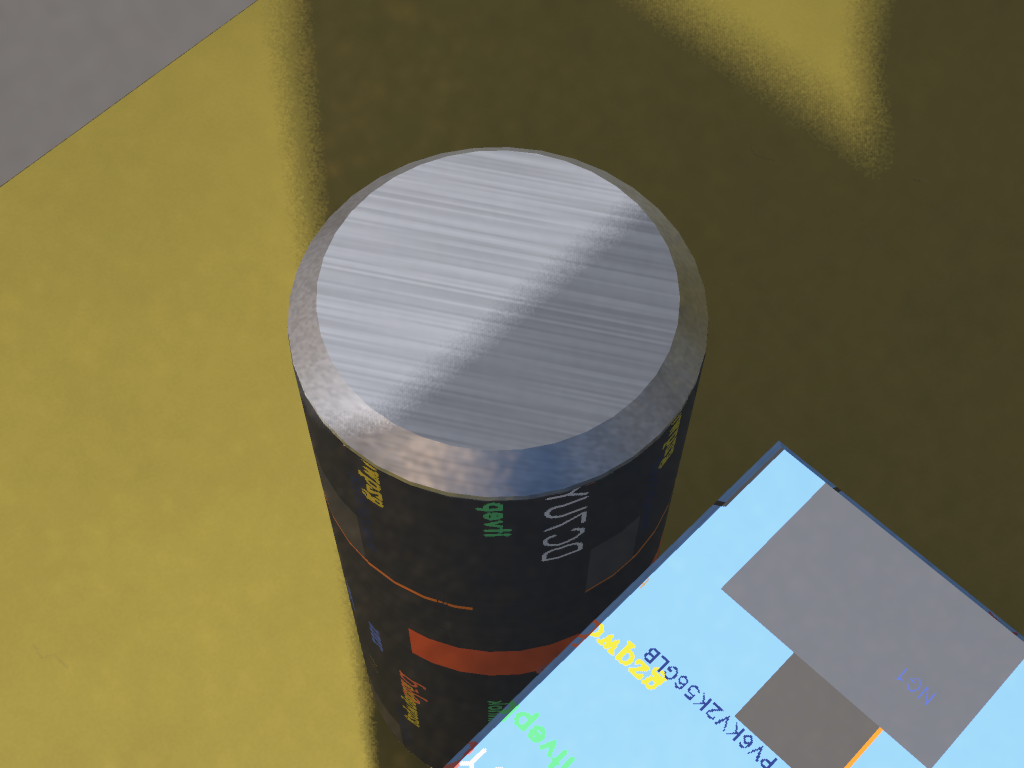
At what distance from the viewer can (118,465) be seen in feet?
1.018

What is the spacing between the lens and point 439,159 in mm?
183

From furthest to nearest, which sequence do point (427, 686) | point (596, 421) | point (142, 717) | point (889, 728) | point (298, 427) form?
1. point (298, 427)
2. point (142, 717)
3. point (427, 686)
4. point (596, 421)
5. point (889, 728)

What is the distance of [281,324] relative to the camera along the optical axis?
33.0 centimetres

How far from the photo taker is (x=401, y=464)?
6.43 inches

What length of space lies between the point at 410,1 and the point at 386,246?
0.227m

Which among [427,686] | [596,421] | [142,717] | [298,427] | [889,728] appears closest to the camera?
[889,728]

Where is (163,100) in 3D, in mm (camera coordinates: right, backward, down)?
(-91, -366, -74)

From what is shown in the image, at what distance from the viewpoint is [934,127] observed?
36.3 centimetres

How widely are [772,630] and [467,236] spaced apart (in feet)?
0.254

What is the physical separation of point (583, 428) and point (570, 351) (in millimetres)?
11

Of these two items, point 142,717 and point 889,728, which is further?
point 142,717

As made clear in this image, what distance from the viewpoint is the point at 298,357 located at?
17.1cm

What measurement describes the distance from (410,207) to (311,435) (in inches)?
1.29

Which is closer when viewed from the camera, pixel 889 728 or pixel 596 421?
pixel 889 728

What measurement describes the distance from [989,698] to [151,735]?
0.205 m

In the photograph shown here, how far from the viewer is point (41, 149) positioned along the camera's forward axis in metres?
1.249

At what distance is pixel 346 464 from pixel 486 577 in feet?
0.083

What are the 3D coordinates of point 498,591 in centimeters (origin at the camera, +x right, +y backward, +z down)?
(-0.2, -18.7, 2.8)

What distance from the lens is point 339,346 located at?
16.8cm

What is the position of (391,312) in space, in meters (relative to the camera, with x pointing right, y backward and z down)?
(-0.015, -0.171, -0.009)

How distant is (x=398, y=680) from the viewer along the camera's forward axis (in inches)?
9.28

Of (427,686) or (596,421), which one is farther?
(427,686)
